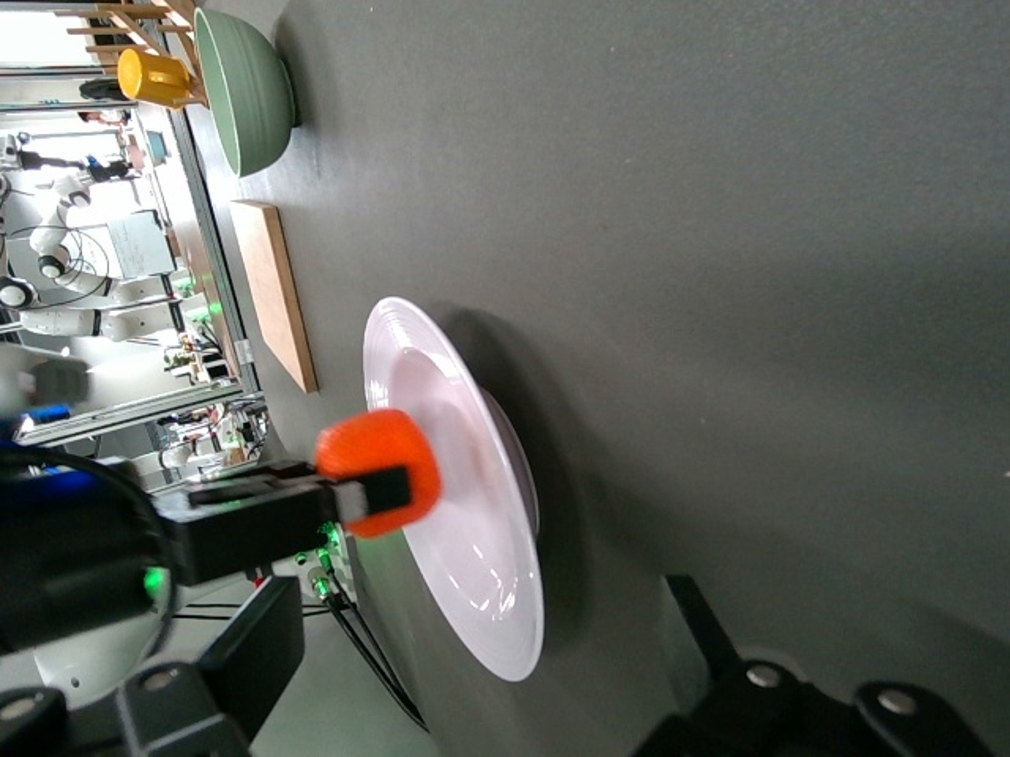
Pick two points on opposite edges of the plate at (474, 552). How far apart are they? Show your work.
Actual span ~ 19.4 cm
Opposite edges: (409, 302), (518, 680)
Span in pixels = sqrt((518 - 409)**2 + (680 - 302)**2) = 393 px
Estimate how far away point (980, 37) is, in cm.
10.7
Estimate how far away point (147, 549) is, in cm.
26.2
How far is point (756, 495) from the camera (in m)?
0.181
